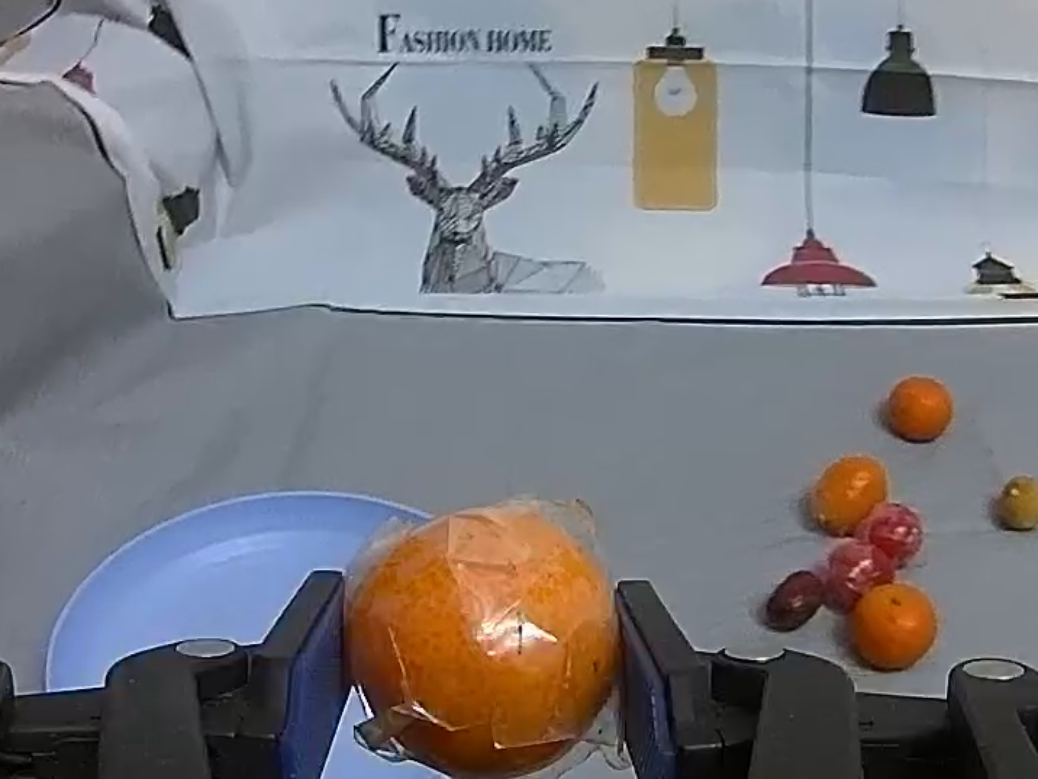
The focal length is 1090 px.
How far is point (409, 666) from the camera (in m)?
0.116
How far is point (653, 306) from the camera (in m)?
0.714
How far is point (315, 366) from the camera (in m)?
0.659
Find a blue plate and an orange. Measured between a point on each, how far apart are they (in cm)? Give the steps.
Blue plate: pixel (215, 569), depth ≈ 48.5 cm
Orange: pixel (480, 628), depth ≈ 11.6 cm
Gap in the image plane ≈ 14.3 cm
Depth gap = 48.5 − 11.6 = 36.9 cm
Total distance = √(gap in the image plane² + depth gap²) = √(14.3² + 36.9²) = 39.6 cm
